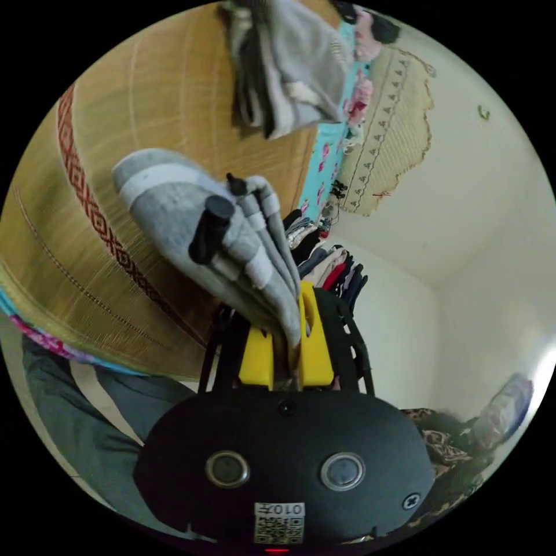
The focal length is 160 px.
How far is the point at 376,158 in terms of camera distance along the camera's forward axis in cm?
97.4

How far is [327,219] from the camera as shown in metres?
1.732

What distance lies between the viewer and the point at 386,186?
3.712 feet

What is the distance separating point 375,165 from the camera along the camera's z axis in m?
1.030

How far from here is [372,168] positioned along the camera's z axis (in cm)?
106.6

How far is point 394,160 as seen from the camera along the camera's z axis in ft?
2.987
